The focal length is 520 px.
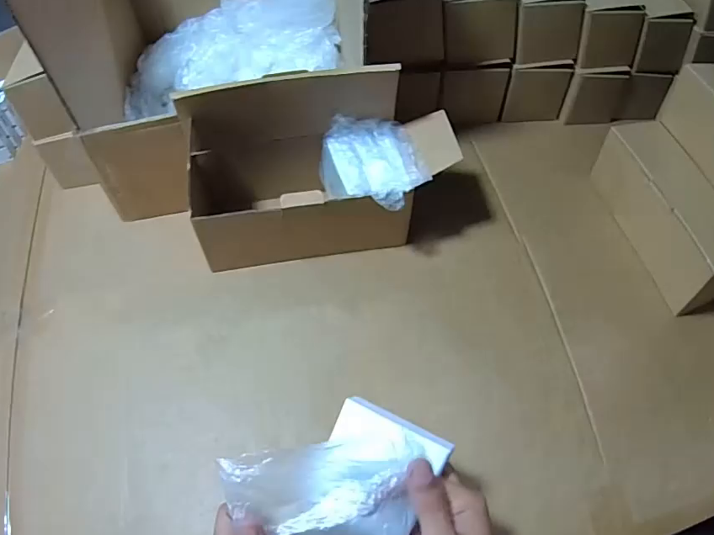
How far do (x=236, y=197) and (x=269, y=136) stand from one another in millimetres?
101

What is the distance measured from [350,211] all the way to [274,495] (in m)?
0.28

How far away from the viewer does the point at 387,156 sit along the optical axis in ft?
1.68

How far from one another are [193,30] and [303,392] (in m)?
0.50

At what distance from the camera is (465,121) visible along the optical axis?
670 mm

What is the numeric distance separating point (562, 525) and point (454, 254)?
30.6cm

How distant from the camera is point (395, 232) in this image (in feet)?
1.77

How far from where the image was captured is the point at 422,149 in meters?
0.50

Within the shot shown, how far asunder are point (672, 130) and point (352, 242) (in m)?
0.45

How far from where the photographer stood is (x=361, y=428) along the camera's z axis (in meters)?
0.35

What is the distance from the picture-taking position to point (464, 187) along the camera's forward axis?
2.042ft

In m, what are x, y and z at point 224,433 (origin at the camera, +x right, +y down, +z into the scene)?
(-0.121, 0.152, 0.450)

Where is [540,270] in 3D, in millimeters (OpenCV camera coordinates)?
(207, -2, 563)

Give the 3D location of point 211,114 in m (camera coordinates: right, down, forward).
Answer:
(-0.140, -0.156, 0.488)

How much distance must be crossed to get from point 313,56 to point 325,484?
1.639 ft

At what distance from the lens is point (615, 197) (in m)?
0.62

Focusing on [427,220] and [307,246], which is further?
[427,220]

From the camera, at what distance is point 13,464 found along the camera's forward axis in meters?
0.43

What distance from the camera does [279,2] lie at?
0.60 meters
